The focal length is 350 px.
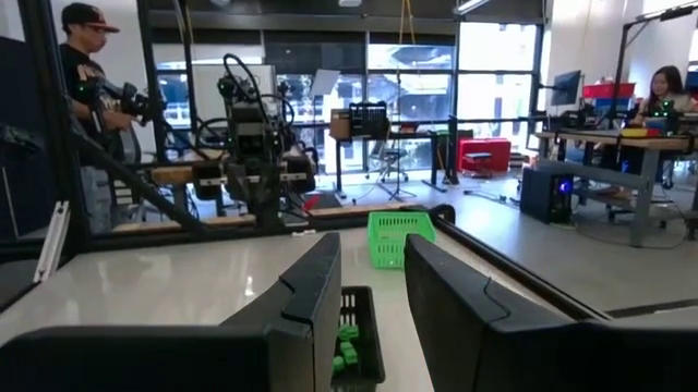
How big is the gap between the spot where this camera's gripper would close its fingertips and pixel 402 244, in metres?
0.469

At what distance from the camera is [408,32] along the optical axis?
4.479 m

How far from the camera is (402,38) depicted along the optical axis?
14.714ft

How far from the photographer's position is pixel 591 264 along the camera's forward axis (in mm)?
2478

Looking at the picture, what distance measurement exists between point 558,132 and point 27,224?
191.59 inches

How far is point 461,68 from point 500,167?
1.447 meters

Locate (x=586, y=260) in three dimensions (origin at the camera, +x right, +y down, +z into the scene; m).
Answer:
(1.727, 0.488, 2.539)

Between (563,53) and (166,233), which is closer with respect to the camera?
(166,233)

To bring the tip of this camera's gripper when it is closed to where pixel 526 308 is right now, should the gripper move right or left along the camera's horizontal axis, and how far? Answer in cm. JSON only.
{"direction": "right", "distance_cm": 2.2}

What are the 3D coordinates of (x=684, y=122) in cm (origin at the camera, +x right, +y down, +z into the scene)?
(254.3, -53.4, 264.9)

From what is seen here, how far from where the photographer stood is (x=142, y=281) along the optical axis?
554 millimetres

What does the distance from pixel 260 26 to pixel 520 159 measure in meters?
3.896

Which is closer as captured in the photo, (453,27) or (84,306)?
(84,306)

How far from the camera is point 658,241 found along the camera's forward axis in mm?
2863

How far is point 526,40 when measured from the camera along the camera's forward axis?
468.4 cm

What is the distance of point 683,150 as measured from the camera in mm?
2560

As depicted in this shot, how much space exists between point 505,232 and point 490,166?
199.8 centimetres

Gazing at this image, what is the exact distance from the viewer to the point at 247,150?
582 millimetres

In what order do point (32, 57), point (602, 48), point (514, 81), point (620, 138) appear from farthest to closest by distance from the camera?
1. point (514, 81)
2. point (602, 48)
3. point (620, 138)
4. point (32, 57)

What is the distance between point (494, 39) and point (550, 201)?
2.476 m

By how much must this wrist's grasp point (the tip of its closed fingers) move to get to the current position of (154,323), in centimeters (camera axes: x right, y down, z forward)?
(-25.1, 14.5, 33.1)

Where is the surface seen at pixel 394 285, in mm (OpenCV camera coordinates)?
(71, 138, 531)

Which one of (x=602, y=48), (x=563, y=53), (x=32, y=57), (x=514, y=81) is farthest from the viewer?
(x=514, y=81)

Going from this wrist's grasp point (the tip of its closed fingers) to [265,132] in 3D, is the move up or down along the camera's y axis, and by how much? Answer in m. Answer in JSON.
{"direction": "up", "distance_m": 0.119}

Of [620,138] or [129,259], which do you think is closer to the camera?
[129,259]

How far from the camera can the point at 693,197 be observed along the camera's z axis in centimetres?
303.1

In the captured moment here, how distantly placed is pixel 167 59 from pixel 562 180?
4.050m
